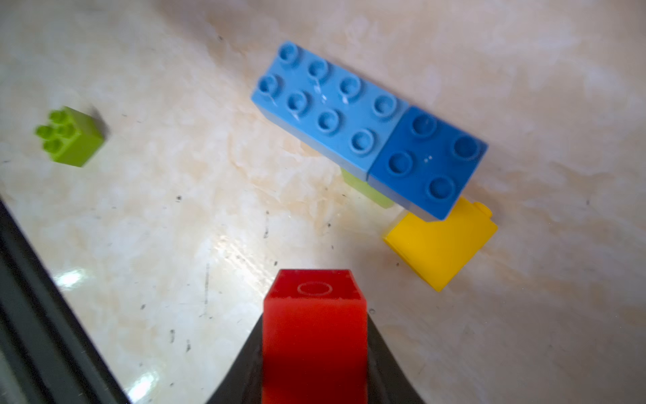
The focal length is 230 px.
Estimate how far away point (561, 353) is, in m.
0.116
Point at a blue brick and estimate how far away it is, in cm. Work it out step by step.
Location: (317, 100)
Edges: (265, 74), (385, 141)
Apparent span = sqrt((385 - 265)^2 + (141 - 74)^2) = 137 px
Physical span: about 6.0 cm
Depth = focal length * physical span / apparent span = 230 * 6.0 / 137 = 10.1 cm
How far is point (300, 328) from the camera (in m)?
0.070
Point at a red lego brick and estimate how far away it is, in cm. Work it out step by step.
Location: (315, 317)
Edges: (262, 336), (366, 337)
Apparent span = sqrt((366 - 262)^2 + (337 - 336)^2) = 104 px
Physical span: about 3.2 cm
Depth = focal length * physical span / apparent span = 230 * 3.2 / 104 = 7.1 cm
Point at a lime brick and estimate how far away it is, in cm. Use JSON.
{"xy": [70, 135], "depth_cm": 17.6}
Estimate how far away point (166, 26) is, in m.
0.198
